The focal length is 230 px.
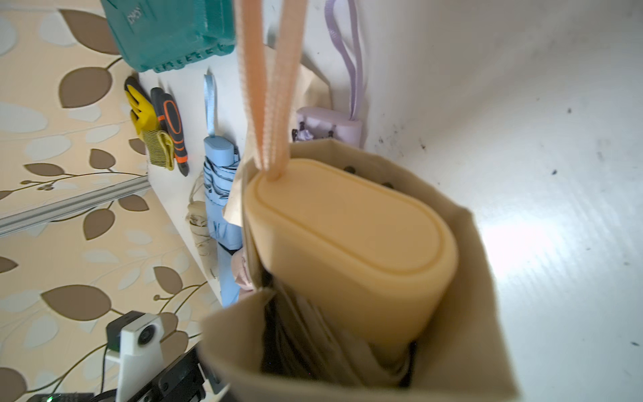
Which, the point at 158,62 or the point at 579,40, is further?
the point at 158,62

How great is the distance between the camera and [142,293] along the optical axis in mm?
720

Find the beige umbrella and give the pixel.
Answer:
(347, 250)

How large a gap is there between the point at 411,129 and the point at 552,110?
2.62 inches

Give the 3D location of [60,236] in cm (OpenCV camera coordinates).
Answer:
(-78.7, 10.7, 66.3)

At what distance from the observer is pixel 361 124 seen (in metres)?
0.165

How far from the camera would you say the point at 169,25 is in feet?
0.614

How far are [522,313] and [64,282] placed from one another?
101.1cm

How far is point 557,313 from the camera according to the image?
0.444ft

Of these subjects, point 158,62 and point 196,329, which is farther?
point 196,329

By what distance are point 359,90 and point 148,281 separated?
900 mm

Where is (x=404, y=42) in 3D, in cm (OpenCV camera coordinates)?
(4.6, -8.6, 13.3)

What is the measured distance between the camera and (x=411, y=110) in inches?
5.70

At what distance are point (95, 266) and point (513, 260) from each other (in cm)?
99.4

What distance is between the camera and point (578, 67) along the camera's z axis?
9.6 centimetres

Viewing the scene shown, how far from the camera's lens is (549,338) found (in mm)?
143

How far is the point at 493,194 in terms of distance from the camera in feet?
0.437

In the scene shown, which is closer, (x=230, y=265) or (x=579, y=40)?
(x=579, y=40)
